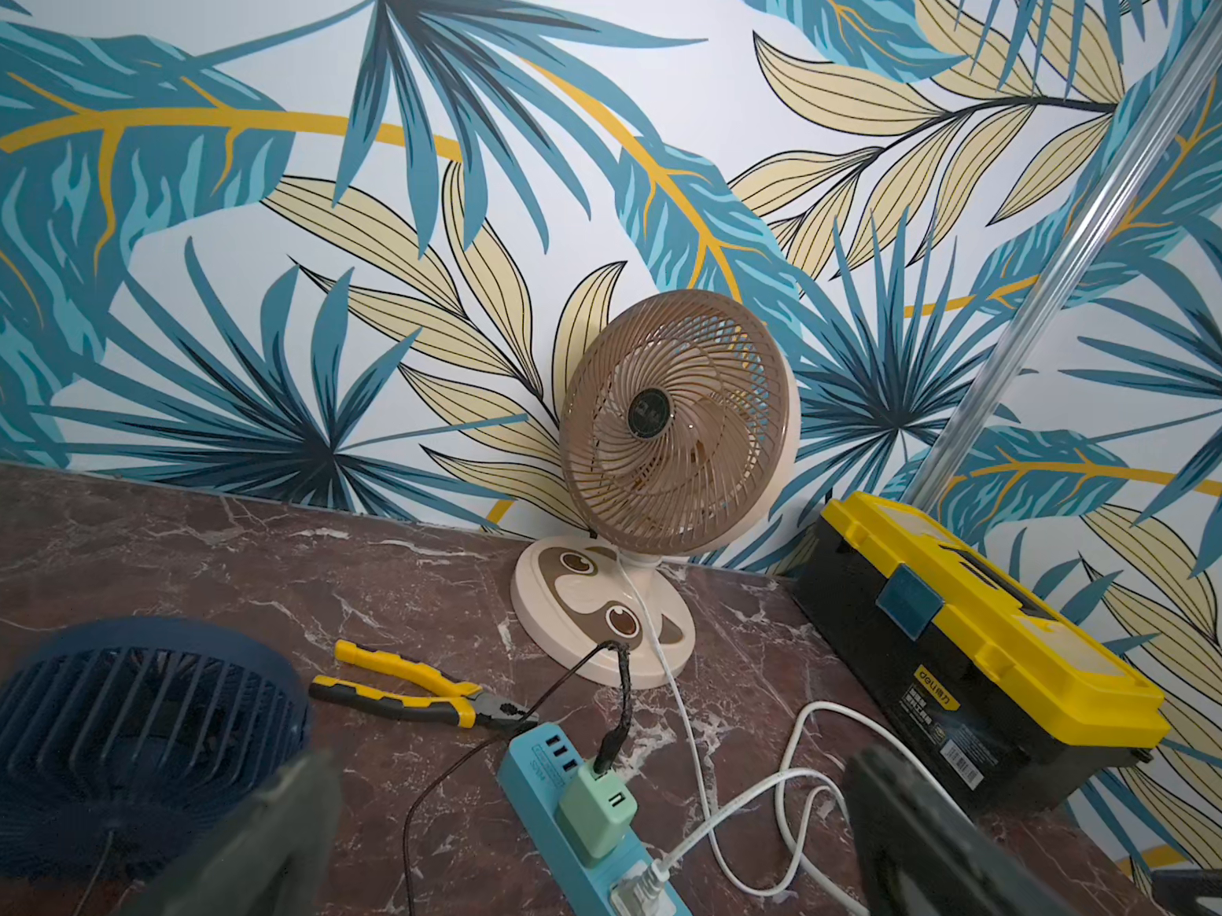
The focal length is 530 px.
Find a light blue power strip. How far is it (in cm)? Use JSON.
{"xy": [539, 764], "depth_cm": 38.9}
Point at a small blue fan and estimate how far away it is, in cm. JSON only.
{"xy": [146, 719], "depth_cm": 22.8}
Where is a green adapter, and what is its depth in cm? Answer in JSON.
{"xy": [598, 807], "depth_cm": 33.1}
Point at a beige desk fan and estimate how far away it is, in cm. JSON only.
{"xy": [681, 417], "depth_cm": 47.0}
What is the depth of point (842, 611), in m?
0.711
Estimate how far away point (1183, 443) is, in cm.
62.1
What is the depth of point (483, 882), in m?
0.339
